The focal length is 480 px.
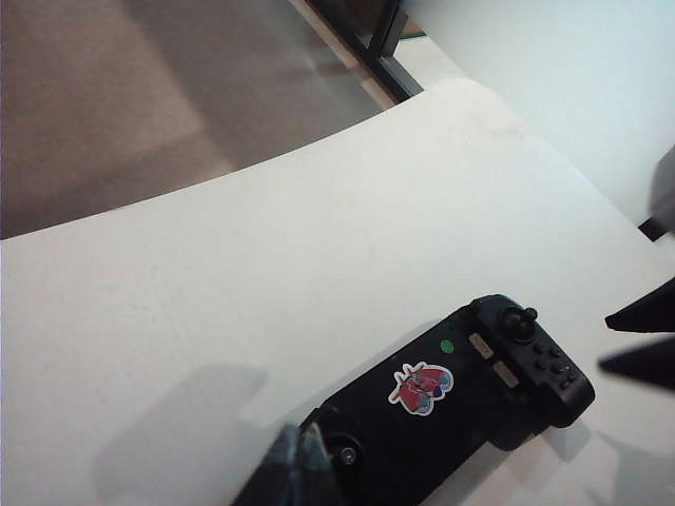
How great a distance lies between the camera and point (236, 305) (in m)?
0.353

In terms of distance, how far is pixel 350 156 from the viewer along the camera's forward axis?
47.1cm

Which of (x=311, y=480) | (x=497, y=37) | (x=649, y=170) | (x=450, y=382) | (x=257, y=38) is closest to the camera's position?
(x=311, y=480)

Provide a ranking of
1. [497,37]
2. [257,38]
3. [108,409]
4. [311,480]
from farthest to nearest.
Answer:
1. [257,38]
2. [497,37]
3. [108,409]
4. [311,480]

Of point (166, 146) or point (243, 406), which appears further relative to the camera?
point (166, 146)

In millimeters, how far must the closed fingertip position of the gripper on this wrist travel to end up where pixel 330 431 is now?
204

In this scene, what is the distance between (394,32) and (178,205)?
1.582 m

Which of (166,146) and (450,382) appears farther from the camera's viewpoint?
(166,146)

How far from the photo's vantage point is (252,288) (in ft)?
1.194

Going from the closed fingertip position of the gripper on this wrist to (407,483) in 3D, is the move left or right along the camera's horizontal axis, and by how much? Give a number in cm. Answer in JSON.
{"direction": "right", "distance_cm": 4.6}

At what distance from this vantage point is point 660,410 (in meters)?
0.410

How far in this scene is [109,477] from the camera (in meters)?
0.274

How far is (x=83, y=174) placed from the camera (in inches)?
49.05

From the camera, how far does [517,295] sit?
0.435 m

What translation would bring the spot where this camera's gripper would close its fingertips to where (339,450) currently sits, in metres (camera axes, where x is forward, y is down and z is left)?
(0.185, 0.076, -0.005)

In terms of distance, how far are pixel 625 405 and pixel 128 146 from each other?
1.322 m

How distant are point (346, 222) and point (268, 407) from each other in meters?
0.175

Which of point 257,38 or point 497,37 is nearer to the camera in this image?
point 497,37

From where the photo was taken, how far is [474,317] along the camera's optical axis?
1.213 feet

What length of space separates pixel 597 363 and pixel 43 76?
1575 mm

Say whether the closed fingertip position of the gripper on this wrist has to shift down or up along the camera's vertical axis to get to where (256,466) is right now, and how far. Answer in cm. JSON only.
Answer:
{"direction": "down", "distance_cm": 9.4}

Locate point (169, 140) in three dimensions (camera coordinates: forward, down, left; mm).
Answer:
(1383, -327, 510)

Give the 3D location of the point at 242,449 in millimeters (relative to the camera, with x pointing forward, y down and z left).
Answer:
(302, 123, 66)

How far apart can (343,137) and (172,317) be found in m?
0.250

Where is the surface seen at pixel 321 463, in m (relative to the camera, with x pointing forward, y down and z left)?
(0.084, 0.036, 0.004)

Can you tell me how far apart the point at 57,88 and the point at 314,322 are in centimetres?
139.1

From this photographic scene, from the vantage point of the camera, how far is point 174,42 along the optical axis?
1614 mm
